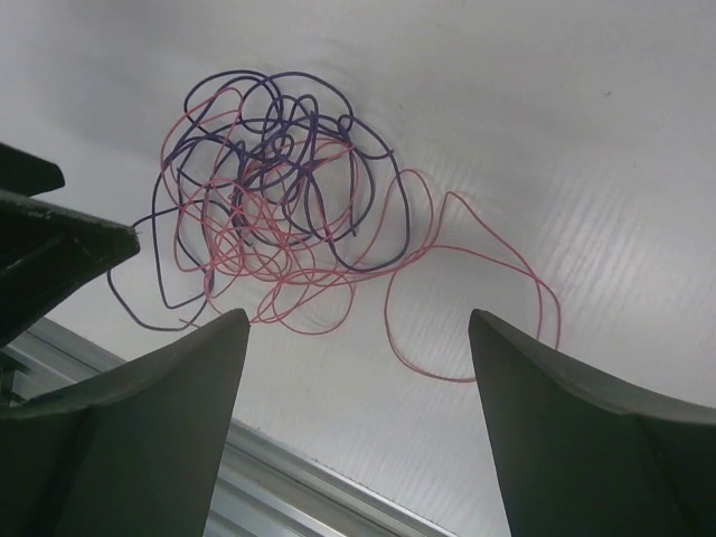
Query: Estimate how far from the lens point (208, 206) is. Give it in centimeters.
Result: approximately 27.9 cm
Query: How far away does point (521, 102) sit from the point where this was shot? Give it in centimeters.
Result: approximately 22.3 cm
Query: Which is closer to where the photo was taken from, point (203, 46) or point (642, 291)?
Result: point (642, 291)
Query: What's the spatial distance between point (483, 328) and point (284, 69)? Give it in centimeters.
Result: approximately 19.7 cm
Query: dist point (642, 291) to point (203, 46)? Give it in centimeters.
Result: approximately 28.4 cm
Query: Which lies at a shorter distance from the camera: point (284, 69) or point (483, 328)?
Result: point (483, 328)
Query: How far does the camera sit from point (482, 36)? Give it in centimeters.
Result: approximately 22.3 cm
